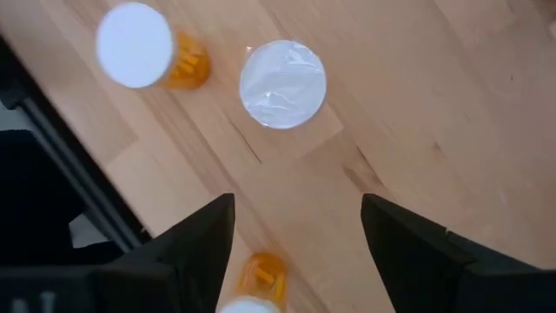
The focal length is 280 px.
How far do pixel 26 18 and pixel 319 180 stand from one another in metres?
0.273

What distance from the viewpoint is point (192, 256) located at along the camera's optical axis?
2.44 inches

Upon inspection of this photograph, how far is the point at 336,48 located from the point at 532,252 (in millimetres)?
204

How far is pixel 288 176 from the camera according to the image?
0.714ft

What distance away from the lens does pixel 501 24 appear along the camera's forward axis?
181mm

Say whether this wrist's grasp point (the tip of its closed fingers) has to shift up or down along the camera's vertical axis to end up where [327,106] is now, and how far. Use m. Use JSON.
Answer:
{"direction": "up", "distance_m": 0.055}

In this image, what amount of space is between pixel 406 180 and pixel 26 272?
21.2 centimetres

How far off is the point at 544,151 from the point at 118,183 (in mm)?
324

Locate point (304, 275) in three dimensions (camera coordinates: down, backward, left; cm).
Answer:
(9.7, -22.9, -2.2)

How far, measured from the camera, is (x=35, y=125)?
236 mm

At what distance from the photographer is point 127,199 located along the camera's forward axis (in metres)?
0.242

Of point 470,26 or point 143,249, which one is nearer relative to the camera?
point 143,249

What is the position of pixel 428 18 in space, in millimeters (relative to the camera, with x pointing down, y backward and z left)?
(-93, -187, -102)

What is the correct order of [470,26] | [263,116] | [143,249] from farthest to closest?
[470,26]
[263,116]
[143,249]

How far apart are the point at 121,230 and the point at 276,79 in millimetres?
198

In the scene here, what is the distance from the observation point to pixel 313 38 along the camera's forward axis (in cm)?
19.9

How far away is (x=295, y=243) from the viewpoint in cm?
22.6

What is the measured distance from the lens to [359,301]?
0.740 feet

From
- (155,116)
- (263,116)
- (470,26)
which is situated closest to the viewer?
(263,116)

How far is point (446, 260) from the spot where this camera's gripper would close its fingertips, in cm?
5.5

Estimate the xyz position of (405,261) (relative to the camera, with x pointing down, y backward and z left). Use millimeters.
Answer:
(30, -78, -36)

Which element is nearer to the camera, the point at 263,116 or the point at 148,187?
the point at 263,116

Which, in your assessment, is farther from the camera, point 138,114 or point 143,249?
point 138,114

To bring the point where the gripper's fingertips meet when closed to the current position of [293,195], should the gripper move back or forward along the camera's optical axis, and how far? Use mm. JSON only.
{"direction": "forward", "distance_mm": 110}

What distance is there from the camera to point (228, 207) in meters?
0.090

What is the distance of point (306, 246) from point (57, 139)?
228 millimetres

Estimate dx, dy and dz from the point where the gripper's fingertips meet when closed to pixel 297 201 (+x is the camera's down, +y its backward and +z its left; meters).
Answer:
(0.017, -0.110, -0.005)
